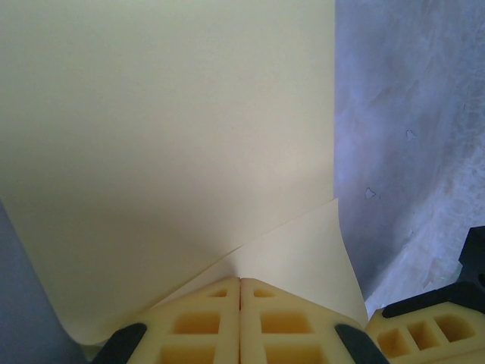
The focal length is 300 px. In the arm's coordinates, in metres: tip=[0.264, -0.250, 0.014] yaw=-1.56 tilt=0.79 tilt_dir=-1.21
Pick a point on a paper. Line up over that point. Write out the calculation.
Paper: pixel (167, 129)
Where the gripper would land: (235, 290)
Error right in the picture ~ -0.022 m
Error up in the picture ~ 0.051 m
Picture right, in the arm's axes = (cos(yaw), sin(yaw)) = (cos(-1.56), sin(-1.56)) = (0.011, -1.000)
Picture up, in the arm's axes = (-sin(yaw), cos(yaw)) = (1.000, 0.011)
Move = error right * picture right + error up * picture up = -0.022 * (0.011, -1.000) + 0.051 * (1.000, 0.011) = (0.051, 0.023) m
Goal = tip + move = (0.264, -0.250) + (0.051, 0.023) = (0.315, -0.227) m
Length of the move = sqrt(0.051**2 + 0.023**2) = 0.056 m
Lined up before the move (within 0.02 m)? 0.056 >= 0.02, so no
